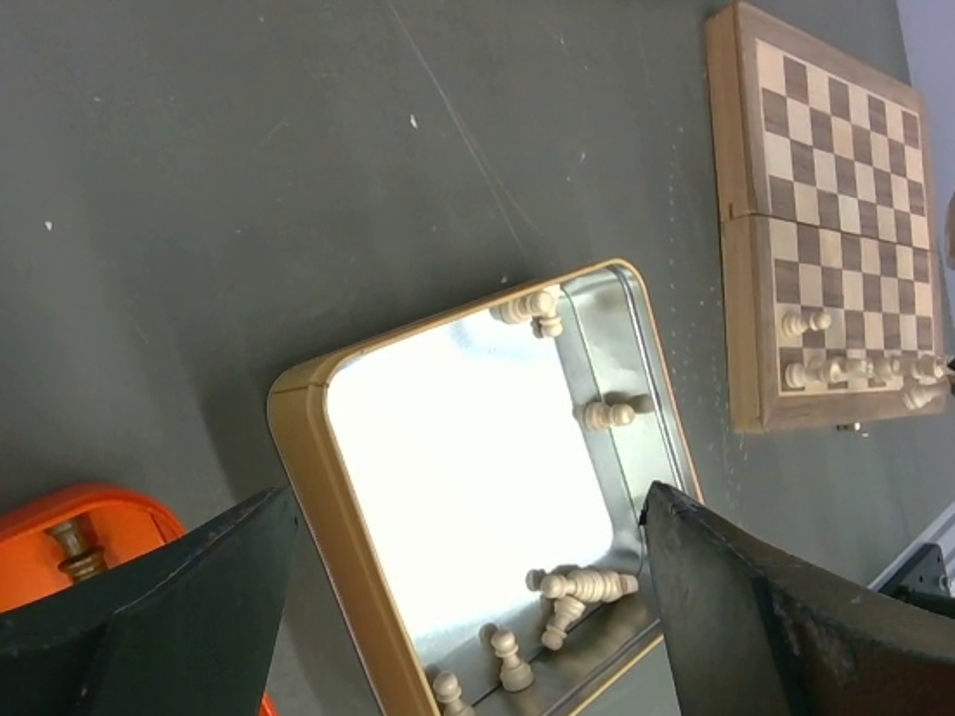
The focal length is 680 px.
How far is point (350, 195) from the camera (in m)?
0.305
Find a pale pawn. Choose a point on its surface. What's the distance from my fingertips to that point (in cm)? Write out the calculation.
Where the fingertips would meet: pixel (467, 504), depth ≈ 14.9 cm
Pale pawn: pixel (517, 675), depth ≈ 32.7 cm
Forward = object depth - fingertip depth = 32.7 - 14.9 = 17.8 cm
Right of the fingertips ≈ 2.5 cm
Down from the fingertips ≈ 10.6 cm
Total distance = sqrt(forward^2 + right^2 + down^2) = sqrt(17.8^2 + 2.5^2 + 10.6^2) = 20.9 cm
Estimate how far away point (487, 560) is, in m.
0.337
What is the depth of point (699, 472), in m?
0.440
